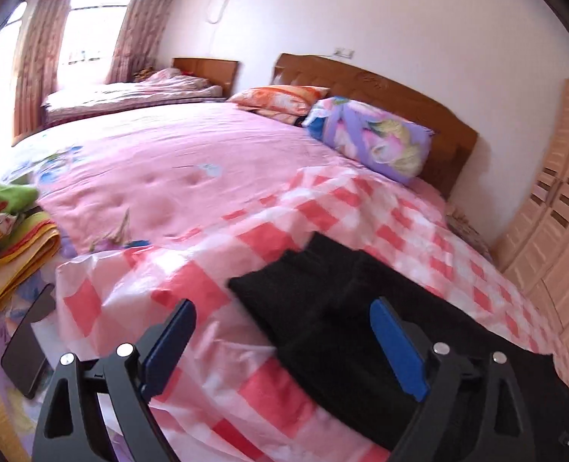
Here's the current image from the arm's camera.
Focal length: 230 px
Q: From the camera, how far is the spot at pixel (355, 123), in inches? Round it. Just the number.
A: 43
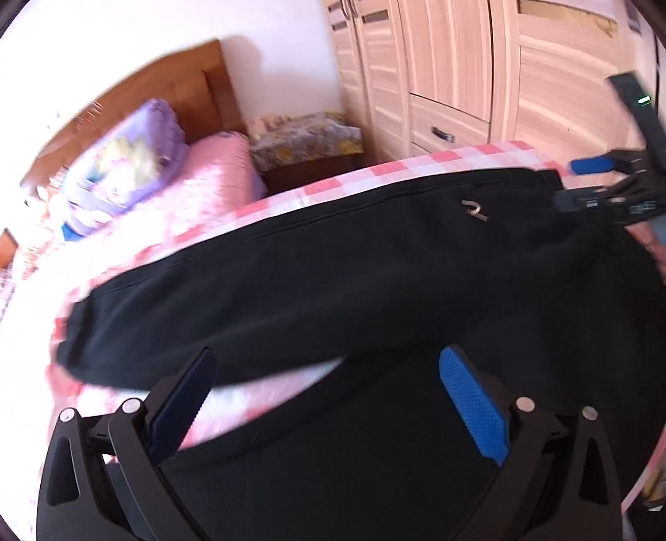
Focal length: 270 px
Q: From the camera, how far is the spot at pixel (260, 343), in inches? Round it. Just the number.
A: 9
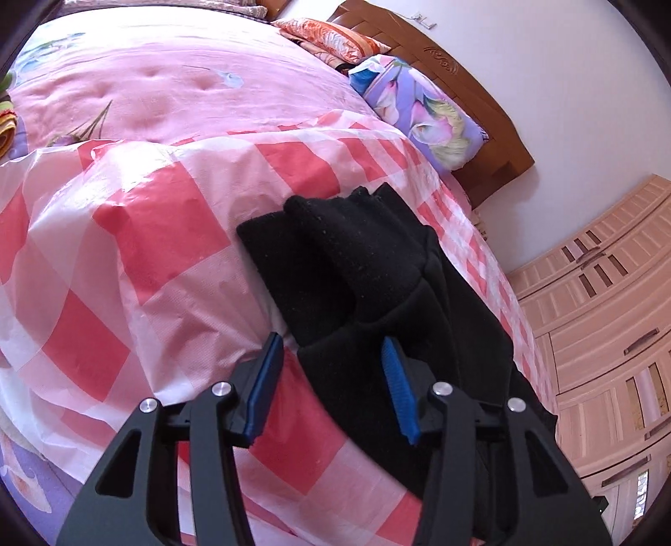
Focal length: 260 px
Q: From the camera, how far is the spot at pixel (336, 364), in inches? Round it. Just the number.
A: 5
